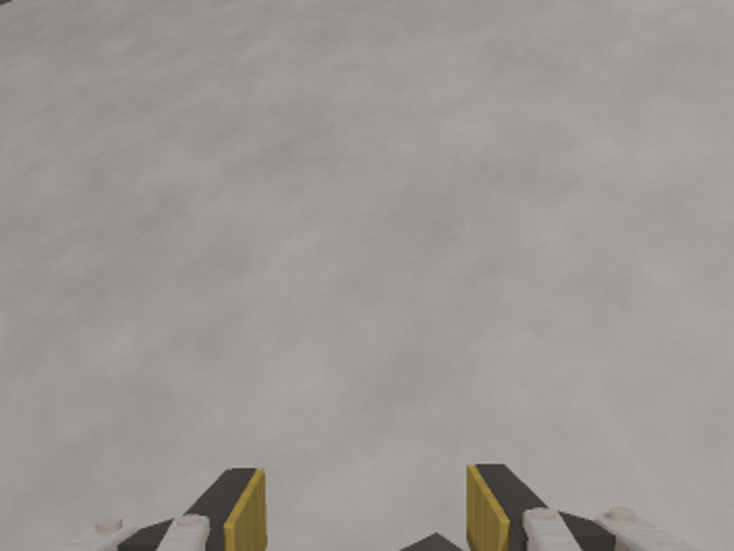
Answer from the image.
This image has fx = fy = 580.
1. Tell me the distance from the viewpoint to the spot at pixel (x=233, y=452). I need it in mm. Roughly is fine.
262
2. how far is the spot at pixel (x=86, y=59) from the spot at pixel (x=175, y=69) in real life
I need it in mm. Roughly is fine.
108
3. Range to the spot at pixel (x=77, y=272), in mm? Roughly is fine.
367
4. How far is the spot at pixel (x=482, y=23) from me, looking through this camera, in mm? Roughly is fine.
446
